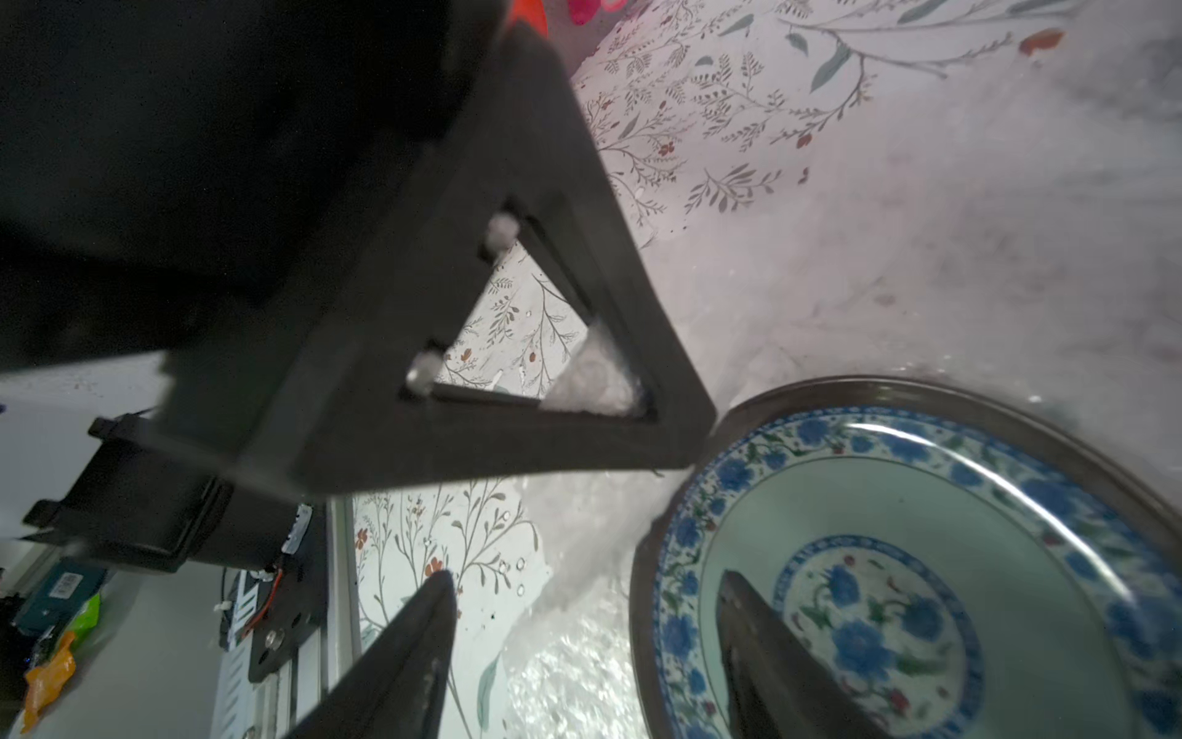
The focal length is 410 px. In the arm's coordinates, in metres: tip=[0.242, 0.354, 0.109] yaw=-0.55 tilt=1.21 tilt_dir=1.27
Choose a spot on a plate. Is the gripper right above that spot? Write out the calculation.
Plate: at (954, 550)
Spot straight below the gripper: (588, 597)
Gap right in the image ≈ 0.080 m
Gap up in the image ≈ 0.020 m
Image right, in the arm's axes = (cos(yaw), sin(yaw)) = (cos(-0.55), sin(-0.55)) = (0.853, -0.523)
Image up, in the arm's axes = (-sin(yaw), cos(yaw)) = (0.523, 0.853)
Move = gap right × image right + gap up × image up = 0.080 × (0.853, -0.523) + 0.020 × (0.523, 0.853) = (0.079, -0.025) m
New position = tip + move = (0.242, 0.354) + (0.079, -0.025) = (0.321, 0.329) m
Distance to move = √(0.079² + (-0.025)²) = 0.083 m
Lined up (within 0.02 m)? 0.083 ≥ 0.02, so no
